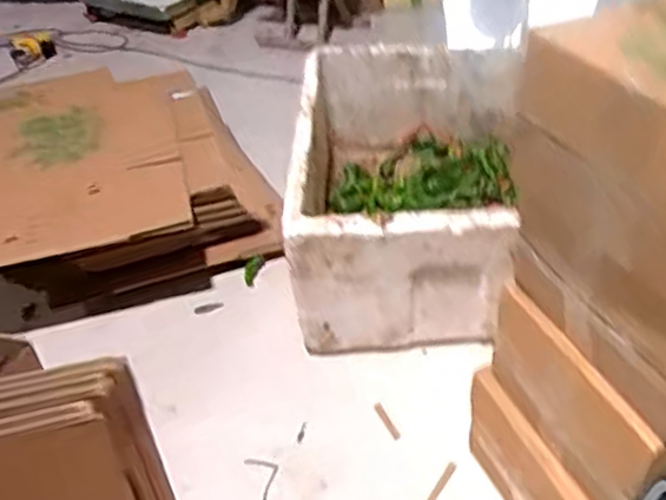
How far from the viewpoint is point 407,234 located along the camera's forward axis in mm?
968

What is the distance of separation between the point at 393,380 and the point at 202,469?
0.298 metres

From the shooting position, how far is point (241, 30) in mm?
2105

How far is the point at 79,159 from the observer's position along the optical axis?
126.0 cm

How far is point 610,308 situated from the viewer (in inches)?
24.18

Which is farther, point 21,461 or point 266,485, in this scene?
point 266,485

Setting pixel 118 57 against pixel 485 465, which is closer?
pixel 485 465

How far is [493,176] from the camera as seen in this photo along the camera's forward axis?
1381 millimetres

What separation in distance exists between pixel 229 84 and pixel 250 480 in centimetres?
112.6

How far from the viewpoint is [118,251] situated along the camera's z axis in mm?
1221

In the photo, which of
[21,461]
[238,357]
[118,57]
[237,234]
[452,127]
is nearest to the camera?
[21,461]

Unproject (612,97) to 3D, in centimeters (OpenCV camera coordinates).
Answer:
(20.1, -11.0, 49.4)

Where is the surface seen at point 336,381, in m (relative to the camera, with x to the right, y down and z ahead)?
(0.011, 0.199, 1.108)

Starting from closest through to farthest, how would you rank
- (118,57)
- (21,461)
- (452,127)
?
(21,461) → (452,127) → (118,57)

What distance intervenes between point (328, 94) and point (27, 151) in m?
0.535

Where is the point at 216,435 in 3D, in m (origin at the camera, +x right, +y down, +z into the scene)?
(-0.154, 0.256, 1.032)

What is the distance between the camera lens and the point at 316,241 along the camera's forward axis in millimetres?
974

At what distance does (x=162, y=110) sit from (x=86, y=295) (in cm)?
37.3

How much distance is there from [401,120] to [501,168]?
9.32 inches

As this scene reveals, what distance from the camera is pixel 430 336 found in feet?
3.619

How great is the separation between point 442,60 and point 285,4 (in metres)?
0.868

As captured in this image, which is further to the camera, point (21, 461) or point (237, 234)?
point (237, 234)

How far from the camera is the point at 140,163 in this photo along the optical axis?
4.192 feet
